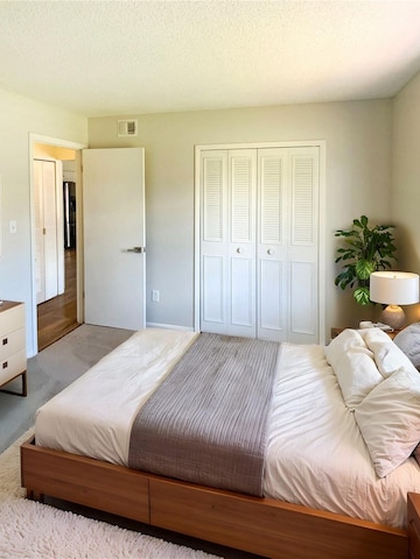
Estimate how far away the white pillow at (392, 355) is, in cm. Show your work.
Edge pixels: (358, 330), (419, 375)
True size: about 39.1 cm
Size in pixels = sqrt((419 - 358)^2 + (375 - 330)^2) = 76 px
Focal length: about 440 px
Distance = focal length * true size / size in pixels = 440 * 39.1 / 76 = 226.4 cm
